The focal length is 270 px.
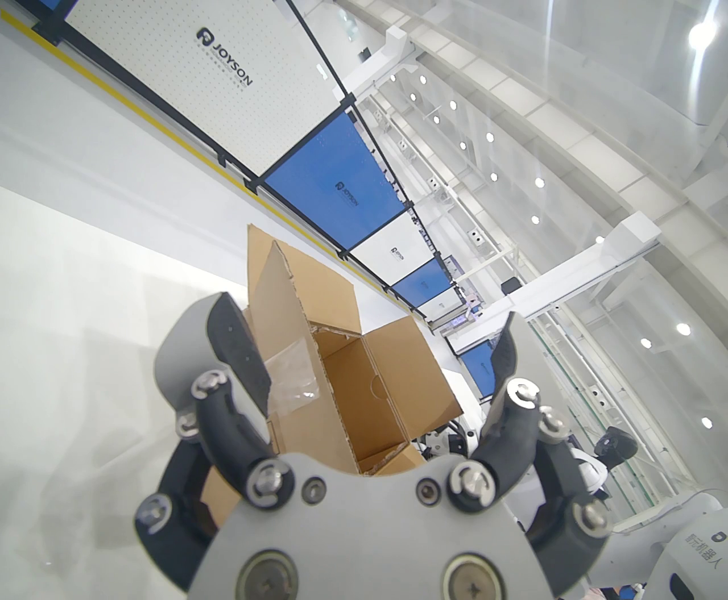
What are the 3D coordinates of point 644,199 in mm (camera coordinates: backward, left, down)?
(-3979, -4326, -1600)

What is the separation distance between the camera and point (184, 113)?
181.7cm

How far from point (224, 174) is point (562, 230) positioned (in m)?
6.514

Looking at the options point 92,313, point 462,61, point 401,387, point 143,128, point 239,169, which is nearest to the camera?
point 92,313

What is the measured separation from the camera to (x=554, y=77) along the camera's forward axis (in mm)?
4515

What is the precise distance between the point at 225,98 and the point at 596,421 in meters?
8.610

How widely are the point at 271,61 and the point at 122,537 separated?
2.471m

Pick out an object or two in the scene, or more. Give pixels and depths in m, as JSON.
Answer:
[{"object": "box", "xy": [353, 376], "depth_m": 0.599}]

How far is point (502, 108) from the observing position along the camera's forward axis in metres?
5.571

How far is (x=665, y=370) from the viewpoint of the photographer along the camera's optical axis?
16.863 feet

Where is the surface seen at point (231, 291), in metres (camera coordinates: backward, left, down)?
(-0.548, 0.285, -0.019)

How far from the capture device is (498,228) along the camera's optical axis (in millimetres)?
6897

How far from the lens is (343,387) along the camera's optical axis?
23.54 inches

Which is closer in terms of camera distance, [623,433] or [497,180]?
[623,433]

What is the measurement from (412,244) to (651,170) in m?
4.094

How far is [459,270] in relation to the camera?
270.53 inches

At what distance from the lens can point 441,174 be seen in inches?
285.04

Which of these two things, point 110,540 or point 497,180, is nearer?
point 110,540
